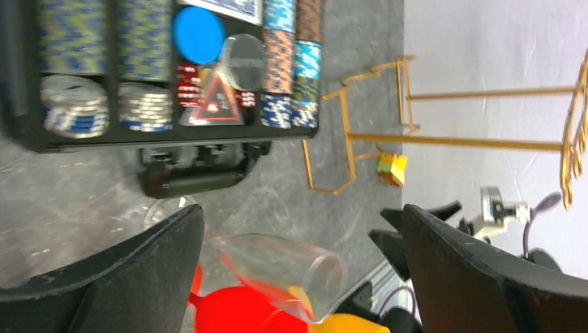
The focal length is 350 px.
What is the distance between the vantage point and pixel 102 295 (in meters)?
0.074

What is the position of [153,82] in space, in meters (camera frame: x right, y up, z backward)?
(-0.123, 0.074, -0.313)

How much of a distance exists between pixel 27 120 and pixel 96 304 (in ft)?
0.751

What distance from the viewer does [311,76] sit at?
0.437m

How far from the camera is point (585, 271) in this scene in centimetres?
66.9

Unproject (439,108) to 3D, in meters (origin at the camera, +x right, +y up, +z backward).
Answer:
(0.333, 0.133, -0.787)

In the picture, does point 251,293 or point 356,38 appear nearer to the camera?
point 251,293

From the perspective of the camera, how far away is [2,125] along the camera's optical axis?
0.275 metres

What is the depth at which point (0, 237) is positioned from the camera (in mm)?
283

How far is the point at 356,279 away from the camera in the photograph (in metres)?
0.730

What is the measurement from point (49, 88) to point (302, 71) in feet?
0.873

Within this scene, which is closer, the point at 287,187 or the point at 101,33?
the point at 101,33

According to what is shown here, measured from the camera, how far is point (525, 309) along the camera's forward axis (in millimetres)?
63

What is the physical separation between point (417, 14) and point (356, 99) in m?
0.301

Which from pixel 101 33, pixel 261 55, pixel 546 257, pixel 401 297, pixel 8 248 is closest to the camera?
pixel 101 33

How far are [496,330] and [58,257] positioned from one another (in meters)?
0.351

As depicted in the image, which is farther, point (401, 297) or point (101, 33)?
point (401, 297)

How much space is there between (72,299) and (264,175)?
1.399ft

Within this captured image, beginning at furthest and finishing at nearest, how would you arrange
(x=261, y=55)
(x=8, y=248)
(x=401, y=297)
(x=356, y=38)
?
(x=401, y=297) > (x=356, y=38) > (x=261, y=55) > (x=8, y=248)

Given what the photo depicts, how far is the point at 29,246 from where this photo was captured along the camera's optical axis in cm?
29.8

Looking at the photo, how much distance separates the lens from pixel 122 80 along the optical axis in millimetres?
283

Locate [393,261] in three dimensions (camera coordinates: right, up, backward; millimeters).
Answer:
(136, -129, -469)

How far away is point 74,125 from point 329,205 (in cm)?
43.9
